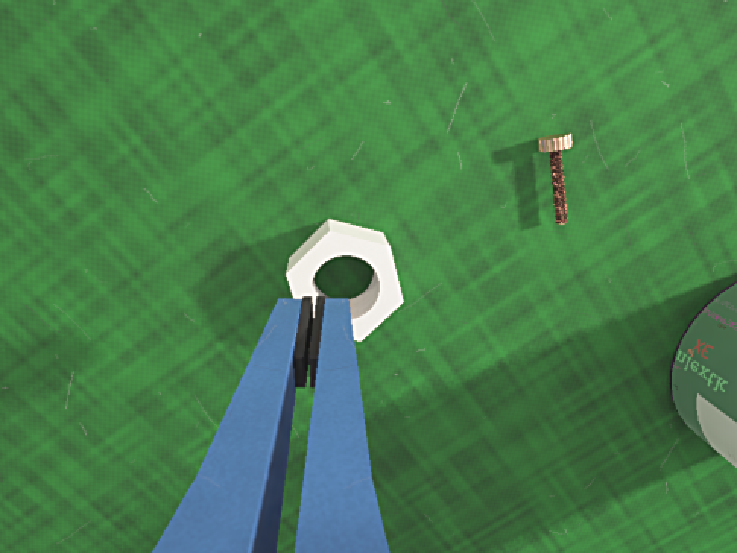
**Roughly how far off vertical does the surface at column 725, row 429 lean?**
0°

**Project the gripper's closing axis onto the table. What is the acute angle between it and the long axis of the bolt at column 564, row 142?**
78°

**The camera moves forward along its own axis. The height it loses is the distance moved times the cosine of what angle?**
20°

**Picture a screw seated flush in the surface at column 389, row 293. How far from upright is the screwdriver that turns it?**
0°

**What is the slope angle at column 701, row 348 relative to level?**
90°

